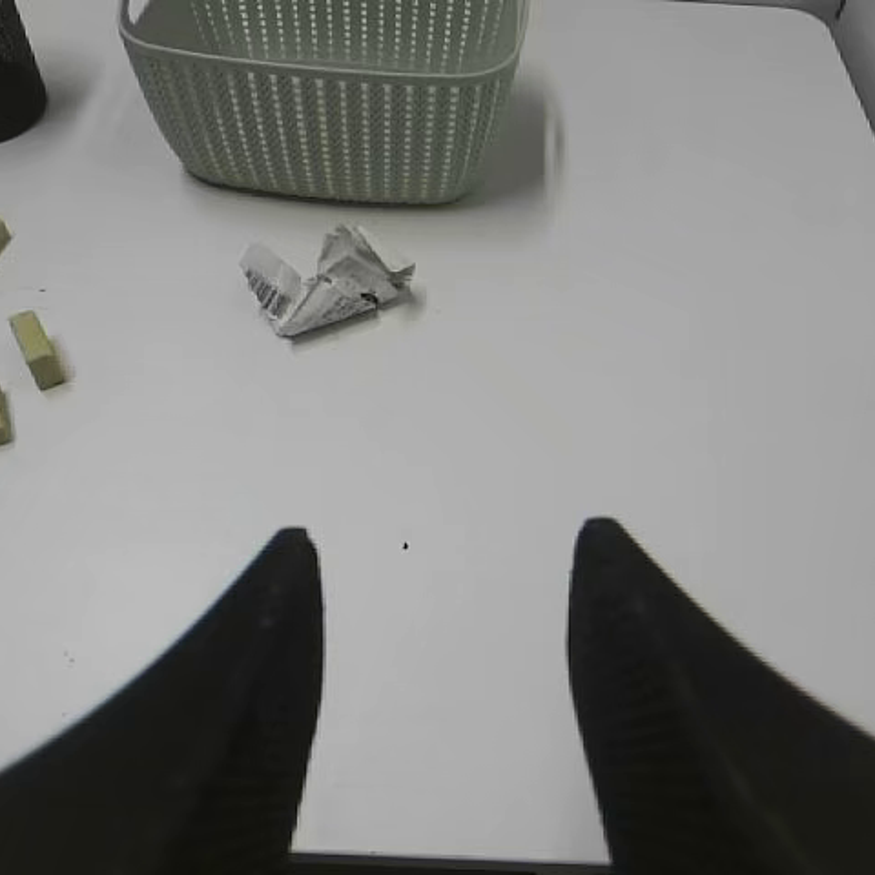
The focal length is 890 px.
1. Side offset from my fingertips to the basket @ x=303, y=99? Answer in centimetres.
6.5 centimetres to the left
2. I need the approach-axis distance from the fingertips to the basket. Answer in centimetres.
36.4 centimetres
